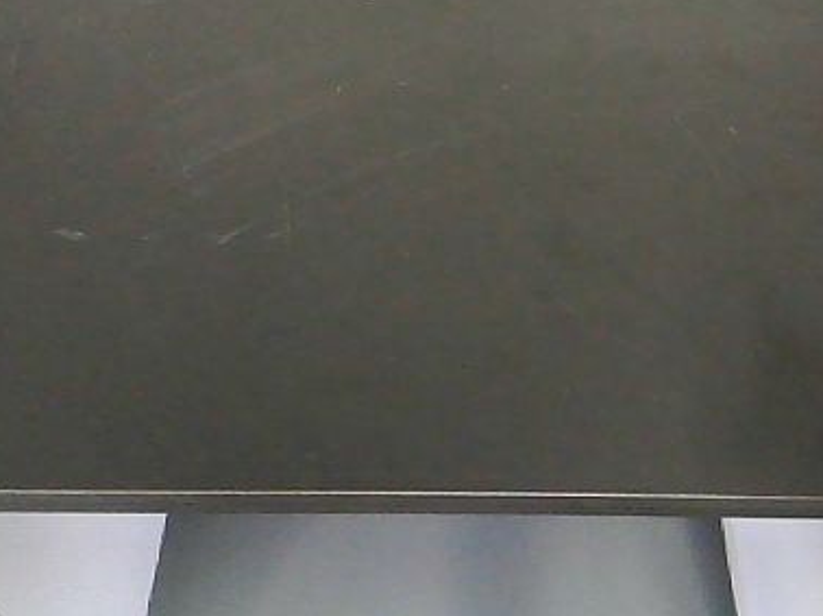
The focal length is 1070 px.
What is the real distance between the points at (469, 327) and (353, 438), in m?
0.10
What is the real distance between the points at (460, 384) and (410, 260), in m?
0.10
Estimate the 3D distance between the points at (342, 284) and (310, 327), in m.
0.04
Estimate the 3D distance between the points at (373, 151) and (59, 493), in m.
0.29
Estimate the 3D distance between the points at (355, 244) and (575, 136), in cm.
16.9
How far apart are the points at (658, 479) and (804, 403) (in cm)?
9.9
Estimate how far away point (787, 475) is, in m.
0.57
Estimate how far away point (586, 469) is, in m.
0.57
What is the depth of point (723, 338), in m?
0.62
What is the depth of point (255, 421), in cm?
58.5
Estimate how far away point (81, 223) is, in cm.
67.7
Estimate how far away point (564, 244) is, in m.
0.67
